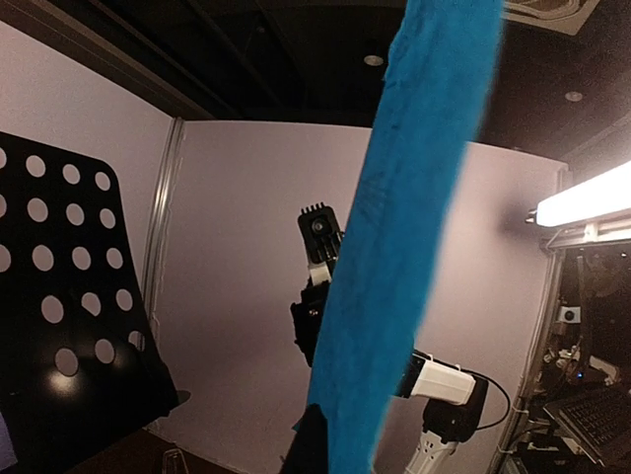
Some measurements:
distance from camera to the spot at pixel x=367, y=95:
2849 millimetres
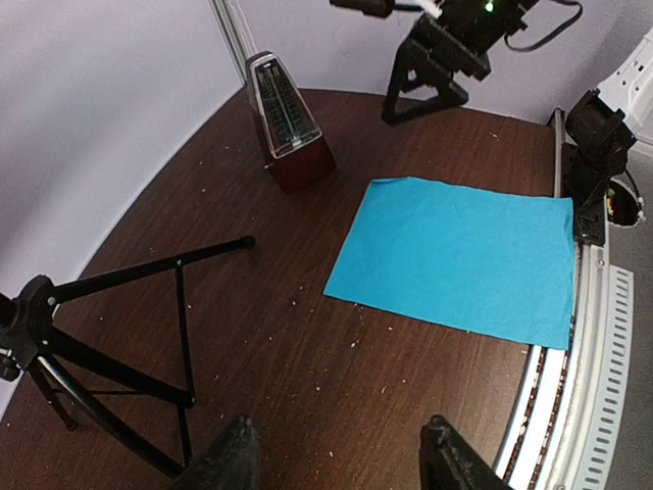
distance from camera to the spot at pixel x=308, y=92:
682 millimetres
